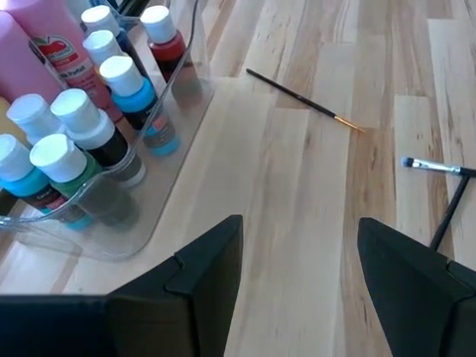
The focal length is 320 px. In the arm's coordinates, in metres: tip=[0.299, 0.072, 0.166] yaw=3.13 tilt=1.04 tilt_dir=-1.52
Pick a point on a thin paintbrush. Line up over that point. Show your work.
Thin paintbrush: at (251, 72)
Where the gripper would land: (312, 343)
Gap right in the image ≈ -0.051 m
Gap up in the image ≈ 0.289 m
Image right, in the arm's axes = (cos(yaw), sin(yaw)) = (cos(3.13), sin(3.13)) = (-1.000, 0.012)
Image up, in the arm's axes = (-sin(yaw), cos(yaw)) = (-0.012, -1.000)
Move = gap right × image right + gap up × image up = -0.051 × (-1.000, 0.012) + 0.289 × (-0.012, -1.000) = (0.048, -0.290) m
Target = tip + move = (0.299, 0.072) + (0.048, -0.290) = (0.347, -0.218) m
Distance to move = √(0.048² + (-0.290)²) = 0.294 m
Already lined up (within 0.02 m)? 0.294 ≥ 0.02, so no
